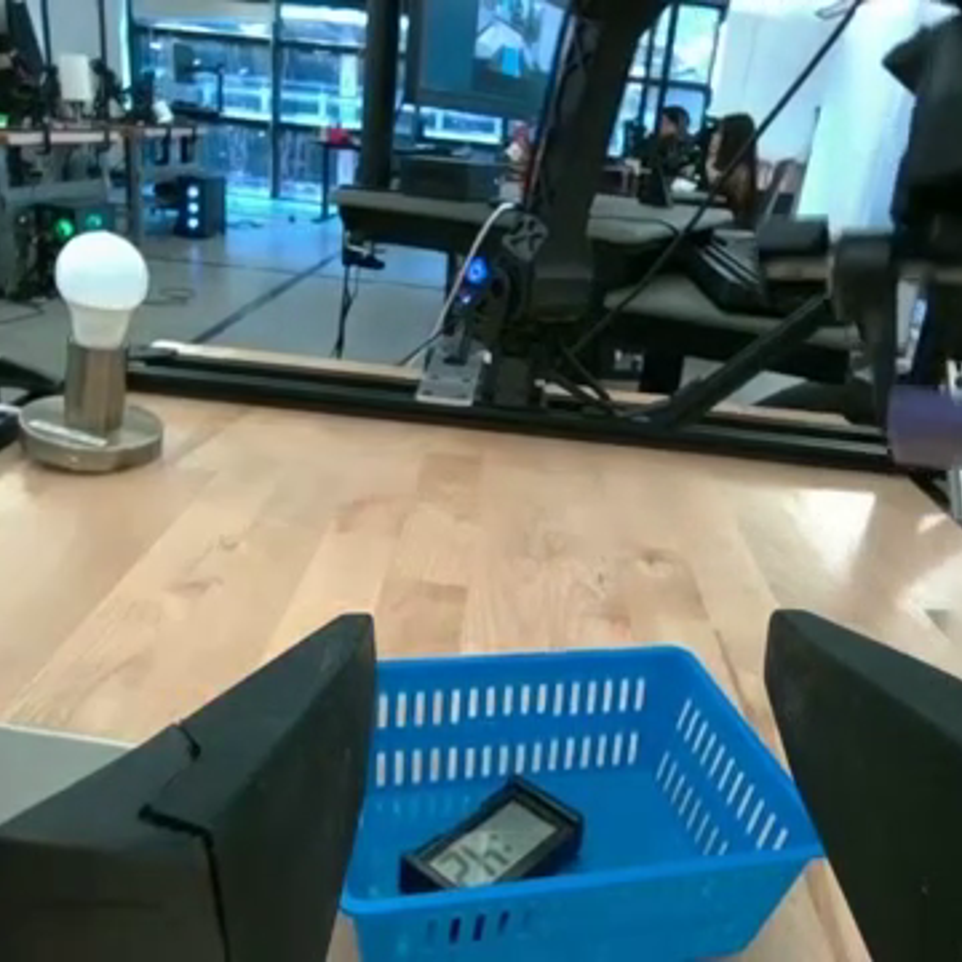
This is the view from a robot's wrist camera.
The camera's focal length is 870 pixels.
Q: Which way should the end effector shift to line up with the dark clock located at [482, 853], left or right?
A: For the dark clock located at [482, 853], it's left.
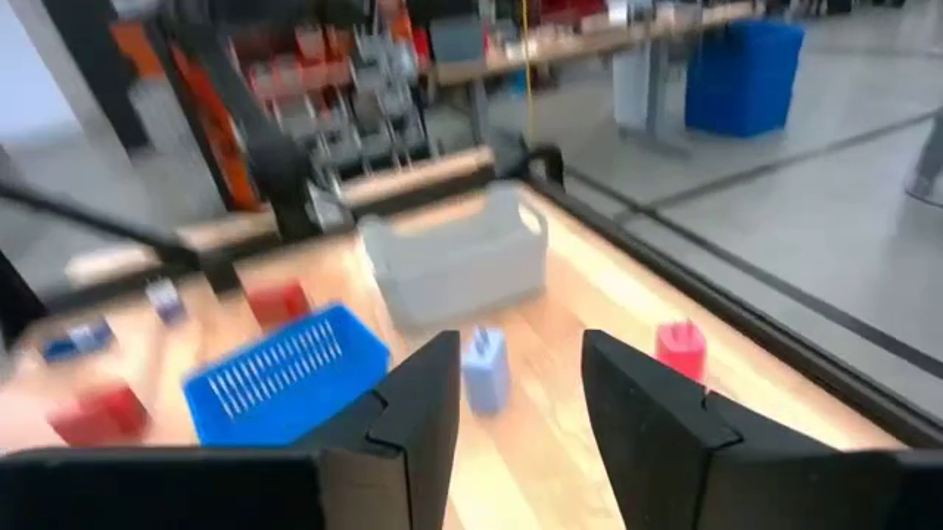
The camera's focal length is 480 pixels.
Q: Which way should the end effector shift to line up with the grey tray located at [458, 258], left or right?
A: For the grey tray located at [458, 258], it's left.
